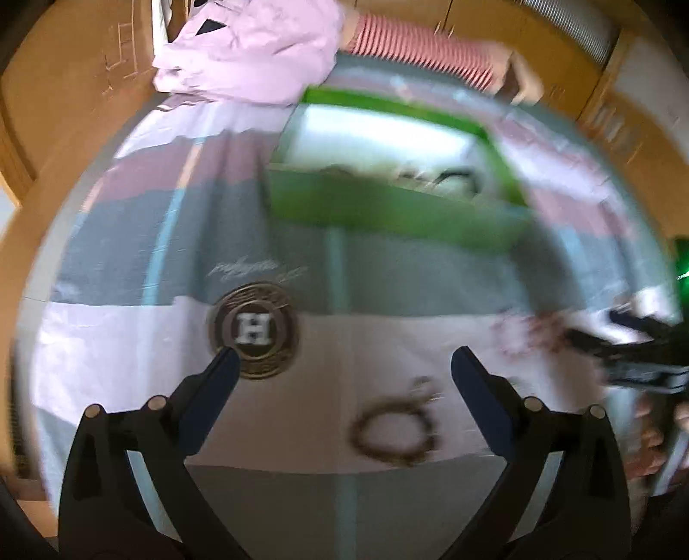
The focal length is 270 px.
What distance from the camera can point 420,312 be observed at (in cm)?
23.4

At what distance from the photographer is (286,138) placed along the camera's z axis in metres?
0.242

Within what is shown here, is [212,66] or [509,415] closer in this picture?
[509,415]

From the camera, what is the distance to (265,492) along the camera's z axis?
0.464ft

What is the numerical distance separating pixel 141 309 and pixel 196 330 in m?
0.070

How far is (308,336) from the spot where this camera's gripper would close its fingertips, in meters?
0.086

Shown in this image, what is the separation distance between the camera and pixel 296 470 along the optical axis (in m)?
0.155

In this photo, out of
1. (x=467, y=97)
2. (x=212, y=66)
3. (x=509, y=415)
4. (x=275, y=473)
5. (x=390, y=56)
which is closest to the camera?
(x=509, y=415)

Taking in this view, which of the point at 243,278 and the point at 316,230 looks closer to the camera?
the point at 243,278

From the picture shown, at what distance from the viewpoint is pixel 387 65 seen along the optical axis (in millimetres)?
620

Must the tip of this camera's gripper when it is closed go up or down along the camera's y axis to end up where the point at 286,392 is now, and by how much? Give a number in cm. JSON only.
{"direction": "down", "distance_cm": 5.6}

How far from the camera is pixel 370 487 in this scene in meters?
0.154

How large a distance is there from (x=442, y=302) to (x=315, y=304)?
0.121 metres

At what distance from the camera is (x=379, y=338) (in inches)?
8.55

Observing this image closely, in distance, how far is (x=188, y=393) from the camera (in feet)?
0.227

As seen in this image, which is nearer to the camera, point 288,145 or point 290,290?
point 290,290

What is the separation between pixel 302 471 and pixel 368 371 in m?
0.097

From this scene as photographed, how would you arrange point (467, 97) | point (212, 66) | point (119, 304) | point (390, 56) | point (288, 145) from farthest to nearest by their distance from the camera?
point (390, 56) → point (467, 97) → point (212, 66) → point (288, 145) → point (119, 304)

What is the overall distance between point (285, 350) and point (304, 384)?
3.1 centimetres

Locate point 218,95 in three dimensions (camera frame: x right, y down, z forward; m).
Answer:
(-0.229, -0.322, 0.359)

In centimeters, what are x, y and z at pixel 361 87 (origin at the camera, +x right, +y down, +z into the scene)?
(3.8, -41.0, 47.8)

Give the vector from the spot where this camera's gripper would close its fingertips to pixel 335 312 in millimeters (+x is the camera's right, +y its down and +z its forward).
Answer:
(-7, -2, 93)

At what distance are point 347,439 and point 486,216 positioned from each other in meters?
0.235

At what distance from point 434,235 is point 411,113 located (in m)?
0.205

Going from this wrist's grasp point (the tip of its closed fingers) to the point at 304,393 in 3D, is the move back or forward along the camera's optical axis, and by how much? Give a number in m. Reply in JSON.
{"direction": "forward", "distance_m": 0.056}

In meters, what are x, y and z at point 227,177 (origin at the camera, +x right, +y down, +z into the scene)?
(-0.142, -0.117, 0.284)

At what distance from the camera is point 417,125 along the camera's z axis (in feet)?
1.127
